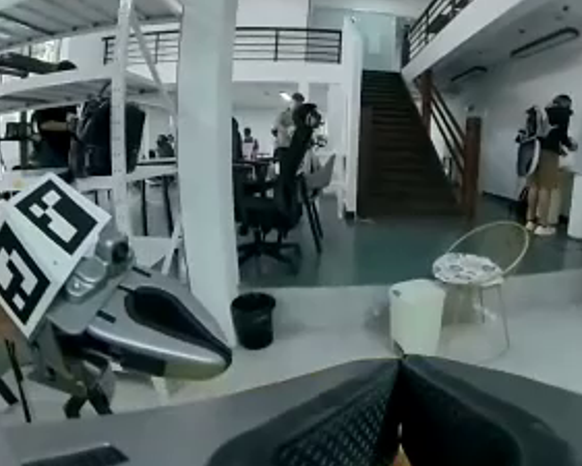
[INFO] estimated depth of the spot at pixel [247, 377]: 1.69 metres
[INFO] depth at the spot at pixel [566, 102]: 2.29 metres
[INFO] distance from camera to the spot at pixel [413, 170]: 4.04 metres
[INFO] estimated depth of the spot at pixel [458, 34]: 3.22 metres
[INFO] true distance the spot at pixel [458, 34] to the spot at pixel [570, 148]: 2.16 metres
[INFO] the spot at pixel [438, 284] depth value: 1.58 metres
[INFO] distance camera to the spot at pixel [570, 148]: 2.34 metres
